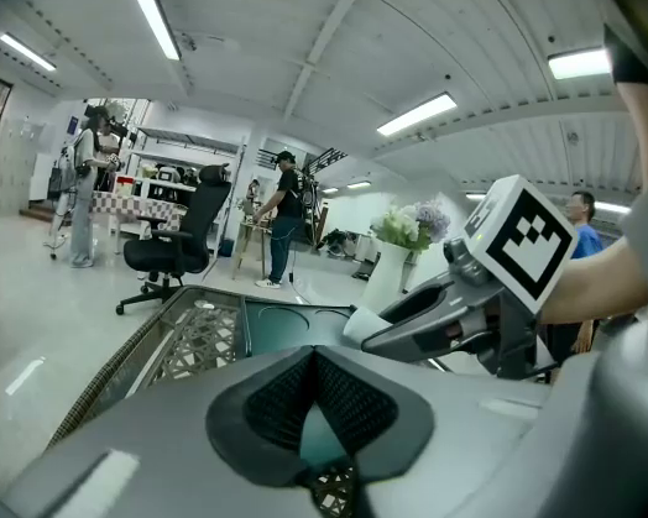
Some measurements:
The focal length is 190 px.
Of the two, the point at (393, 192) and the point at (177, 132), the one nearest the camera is the point at (177, 132).
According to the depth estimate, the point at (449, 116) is 1.9 meters from the camera.
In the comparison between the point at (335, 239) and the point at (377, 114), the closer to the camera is the point at (377, 114).
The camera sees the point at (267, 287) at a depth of 2.2 meters.
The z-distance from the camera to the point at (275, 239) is 2.1 meters.
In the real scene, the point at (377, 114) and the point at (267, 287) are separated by 3.0 meters, point to point.
